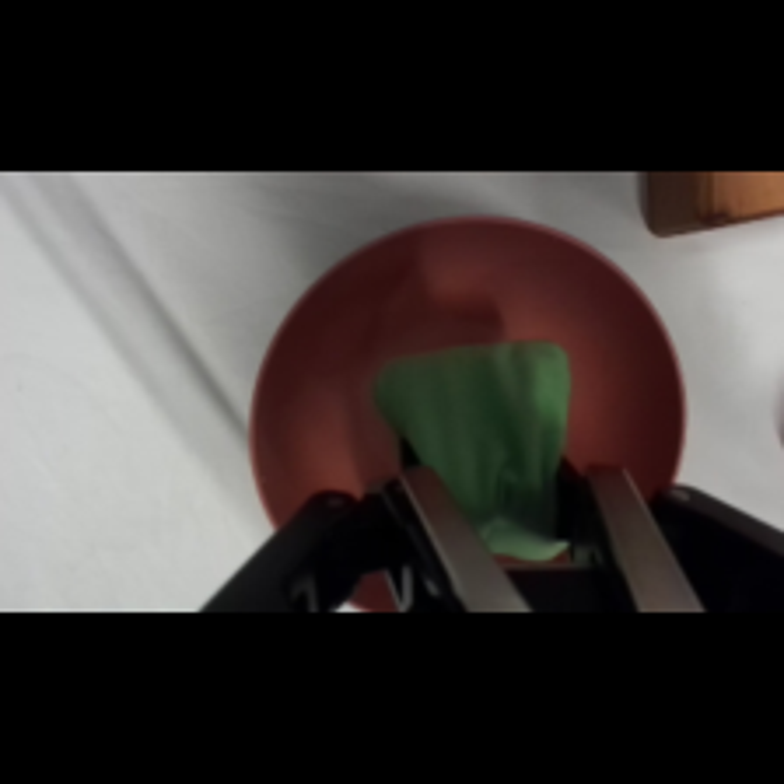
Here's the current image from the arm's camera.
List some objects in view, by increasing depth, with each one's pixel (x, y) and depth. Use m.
1. wooden block: [677, 201]; 0.182 m
2. red bowl: [316, 425]; 0.205 m

